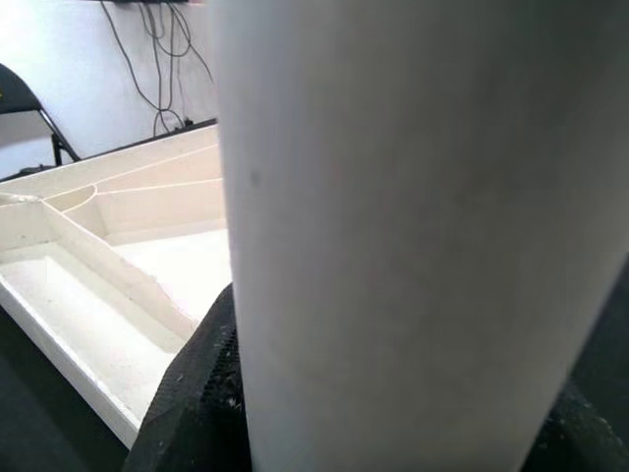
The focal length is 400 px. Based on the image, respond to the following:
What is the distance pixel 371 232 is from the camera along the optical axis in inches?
1.83

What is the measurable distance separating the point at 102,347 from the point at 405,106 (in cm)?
16.7

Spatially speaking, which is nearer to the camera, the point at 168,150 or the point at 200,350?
the point at 200,350

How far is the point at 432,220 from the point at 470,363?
0.072 feet

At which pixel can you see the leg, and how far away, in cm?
(412, 236), 4.6 cm

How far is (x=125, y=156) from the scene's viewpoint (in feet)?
0.906

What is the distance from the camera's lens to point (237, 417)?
0.061 m

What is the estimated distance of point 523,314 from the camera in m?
0.051

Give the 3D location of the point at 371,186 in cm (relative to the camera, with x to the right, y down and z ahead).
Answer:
(0.6, -0.5, 4.4)

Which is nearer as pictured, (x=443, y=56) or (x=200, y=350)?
(x=443, y=56)

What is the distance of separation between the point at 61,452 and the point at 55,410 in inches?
0.71

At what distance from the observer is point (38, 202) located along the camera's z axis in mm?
225

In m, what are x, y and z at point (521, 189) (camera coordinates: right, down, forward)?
(0.023, -0.005, 0.044)

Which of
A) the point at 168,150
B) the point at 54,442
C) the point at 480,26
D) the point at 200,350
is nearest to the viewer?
the point at 480,26

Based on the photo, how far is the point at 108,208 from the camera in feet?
0.800

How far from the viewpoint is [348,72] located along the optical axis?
4.1 cm

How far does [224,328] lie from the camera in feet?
0.220

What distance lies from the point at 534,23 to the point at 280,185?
0.030m
